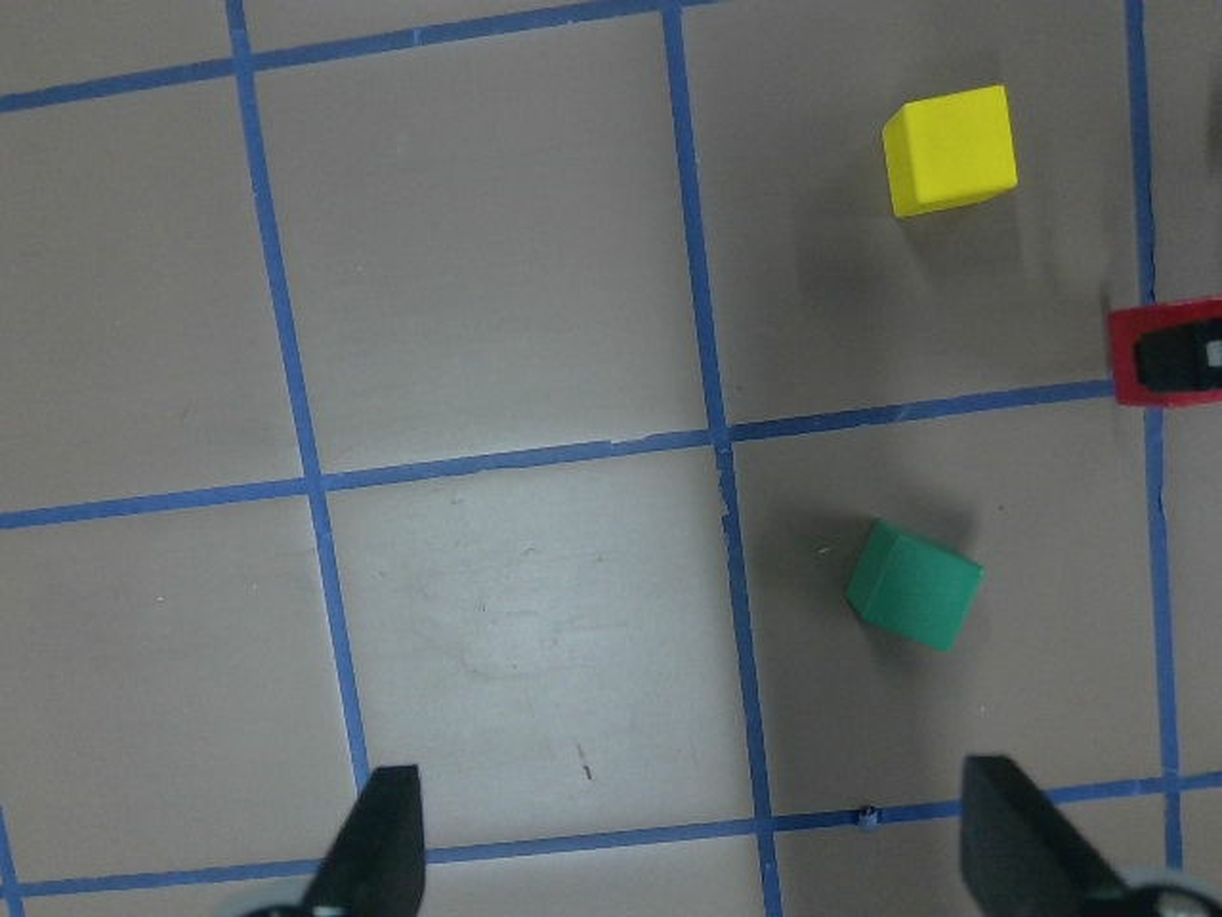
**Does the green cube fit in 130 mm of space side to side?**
Yes.

